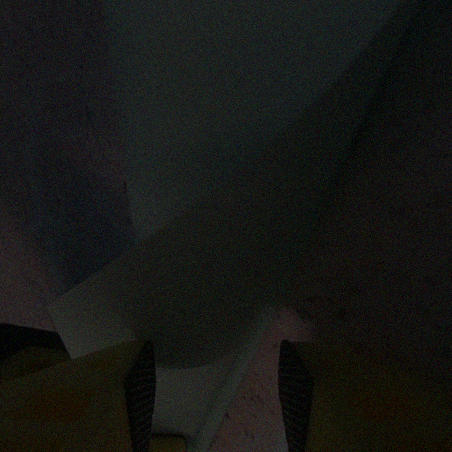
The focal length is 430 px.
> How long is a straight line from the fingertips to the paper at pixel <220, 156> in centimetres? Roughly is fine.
Estimated at 5 centimeters.
